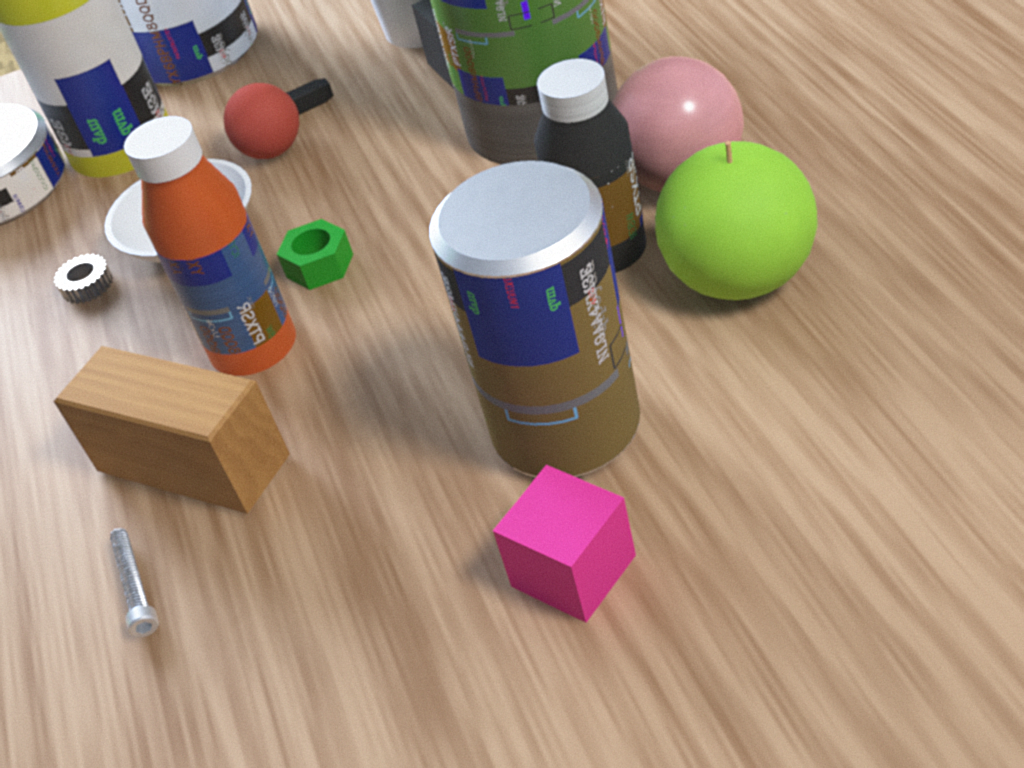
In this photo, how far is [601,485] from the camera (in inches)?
22.10

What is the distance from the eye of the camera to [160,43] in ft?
2.724

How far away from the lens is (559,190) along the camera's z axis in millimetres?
505

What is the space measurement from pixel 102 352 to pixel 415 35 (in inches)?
12.76

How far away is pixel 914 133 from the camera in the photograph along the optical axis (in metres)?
0.683

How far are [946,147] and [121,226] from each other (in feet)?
1.427

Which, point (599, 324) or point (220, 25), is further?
point (220, 25)

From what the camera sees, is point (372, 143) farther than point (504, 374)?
Yes

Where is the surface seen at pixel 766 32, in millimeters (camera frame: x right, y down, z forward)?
(146, -202, 773)

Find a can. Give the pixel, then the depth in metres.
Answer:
(539,315), 0.497 metres

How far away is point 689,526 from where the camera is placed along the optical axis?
1.764 ft

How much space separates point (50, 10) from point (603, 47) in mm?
298

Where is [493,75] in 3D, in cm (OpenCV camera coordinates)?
(-0.9, -15.8, 68.8)

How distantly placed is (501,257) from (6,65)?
8.685 feet

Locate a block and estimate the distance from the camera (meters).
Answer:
[174, 427], 0.561 meters

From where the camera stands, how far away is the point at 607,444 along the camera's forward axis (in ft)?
1.825

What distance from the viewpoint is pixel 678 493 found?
551 mm

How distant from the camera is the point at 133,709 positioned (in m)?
0.528
